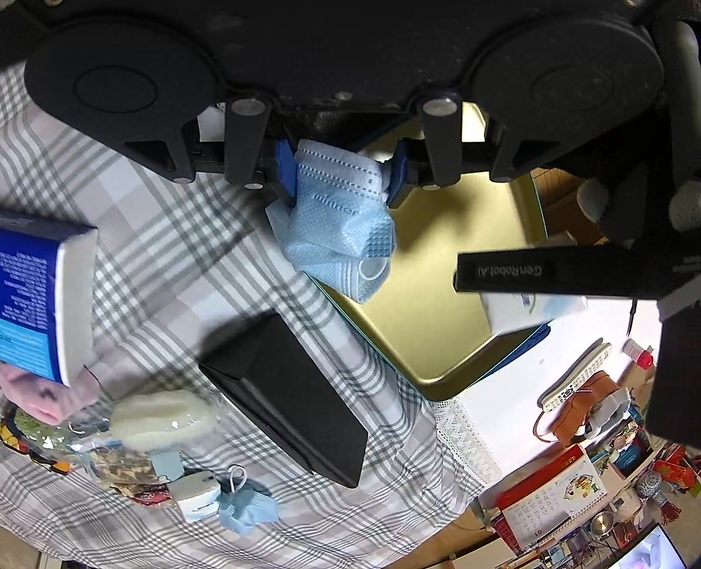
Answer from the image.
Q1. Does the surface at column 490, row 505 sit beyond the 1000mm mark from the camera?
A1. no

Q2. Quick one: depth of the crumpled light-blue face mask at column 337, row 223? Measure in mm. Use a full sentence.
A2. The crumpled light-blue face mask at column 337, row 223 is at a depth of 120mm.

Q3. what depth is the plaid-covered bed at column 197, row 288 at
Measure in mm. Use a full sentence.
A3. As far as I can tell, the plaid-covered bed at column 197, row 288 is 206mm from the camera.

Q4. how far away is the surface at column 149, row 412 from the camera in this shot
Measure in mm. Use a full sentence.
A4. As far as I can tell, the surface at column 149, row 412 is 191mm from the camera.

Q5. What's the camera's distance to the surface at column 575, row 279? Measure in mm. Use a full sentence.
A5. The distance from the camera to the surface at column 575, row 279 is 103mm.

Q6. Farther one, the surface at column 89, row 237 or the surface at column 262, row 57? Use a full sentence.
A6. For the surface at column 89, row 237 versus the surface at column 262, row 57, the deeper object is the surface at column 89, row 237.

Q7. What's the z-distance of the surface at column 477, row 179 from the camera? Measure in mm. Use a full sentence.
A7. Along the camera's viewing axis, the surface at column 477, row 179 is 258mm out.

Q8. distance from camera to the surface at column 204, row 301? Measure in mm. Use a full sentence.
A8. The z-distance from the camera to the surface at column 204, row 301 is 211mm.

